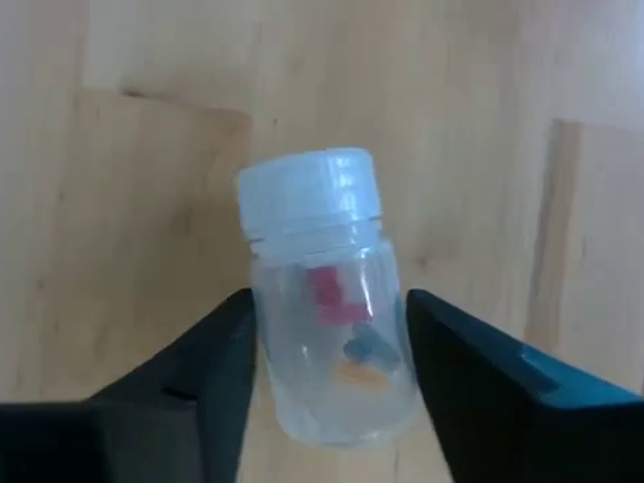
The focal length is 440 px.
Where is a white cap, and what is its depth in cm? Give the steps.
Position in the image: (309, 189)
Edge pixels: (239, 203), (375, 179)
Span in the image = sqrt((375 - 239)**2 + (203 - 179)**2) = 138 px
True span ~ 3.2 cm
Depth = focal length * true span / span in the image = 440 * 3.2 / 138 = 10.2 cm
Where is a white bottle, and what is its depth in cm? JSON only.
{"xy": [324, 266], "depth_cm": 9.7}
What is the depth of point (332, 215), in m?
0.10
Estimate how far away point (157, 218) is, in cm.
11.5
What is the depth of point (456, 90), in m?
0.13
